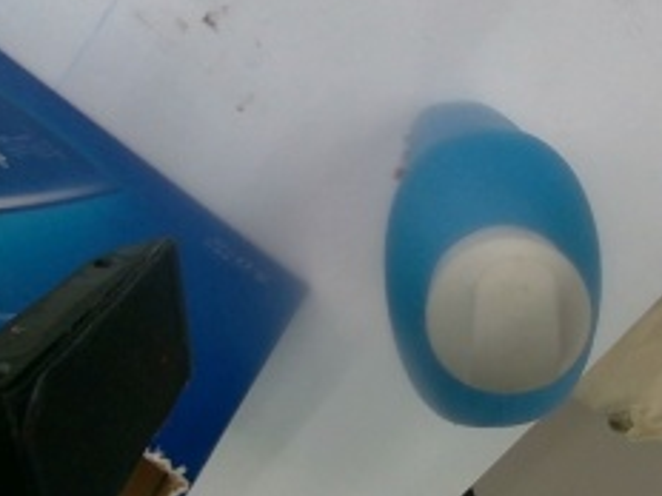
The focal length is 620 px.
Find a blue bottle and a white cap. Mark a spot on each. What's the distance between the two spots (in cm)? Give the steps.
Blue bottle: pixel (492, 246), depth ≈ 12.0 cm
White cap: pixel (509, 300), depth ≈ 11.3 cm
Gap in the image plane ≈ 1.0 cm
Depth gap = 12.0 - 11.3 = 0.7 cm
Distance = √(gap in the image plane² + depth gap²) = √(1.0² + 0.7²) = 1.2 cm
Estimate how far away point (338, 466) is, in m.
0.345
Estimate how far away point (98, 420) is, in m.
0.074
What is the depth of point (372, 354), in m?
0.331
